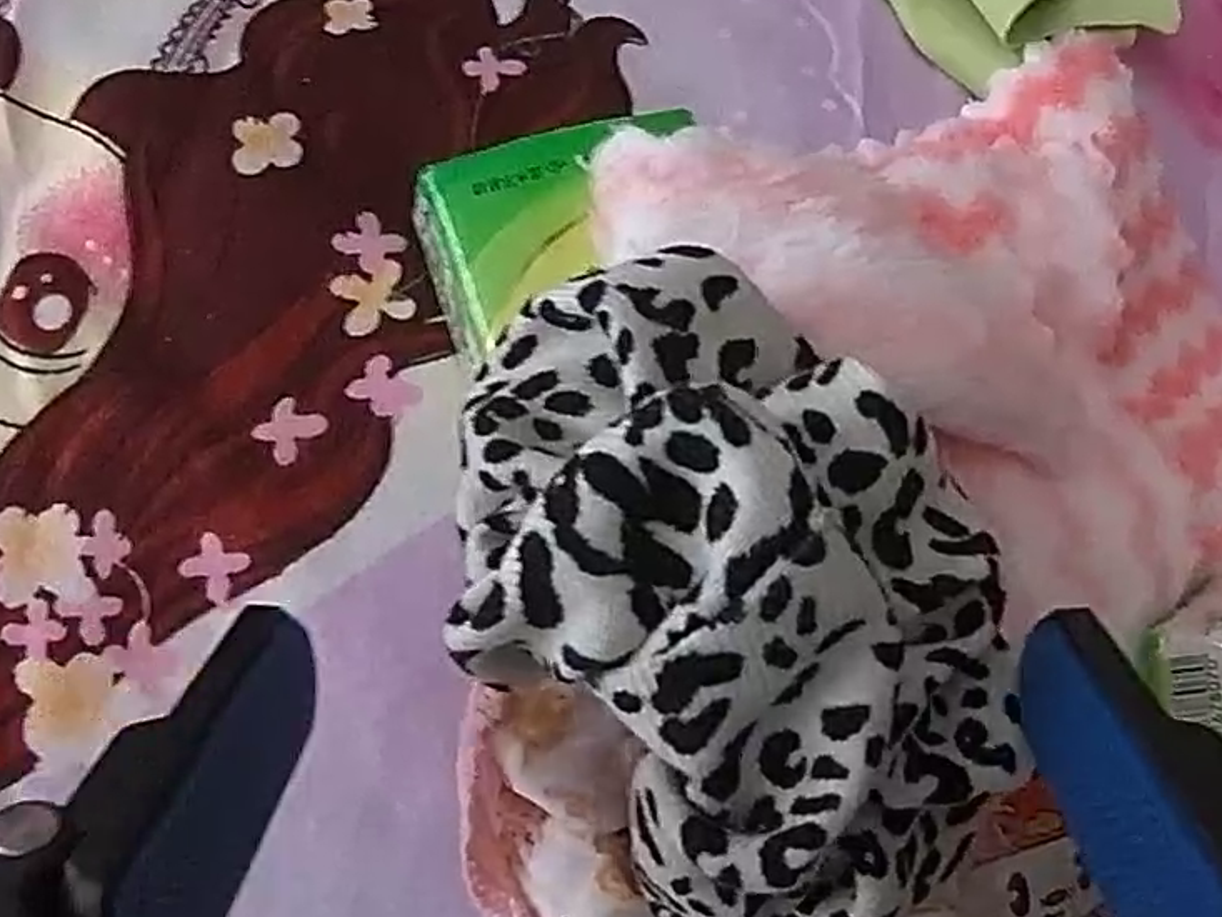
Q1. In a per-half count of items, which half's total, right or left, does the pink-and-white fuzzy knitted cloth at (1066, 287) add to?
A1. right

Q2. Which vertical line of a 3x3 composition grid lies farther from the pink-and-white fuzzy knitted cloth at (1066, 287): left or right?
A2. left

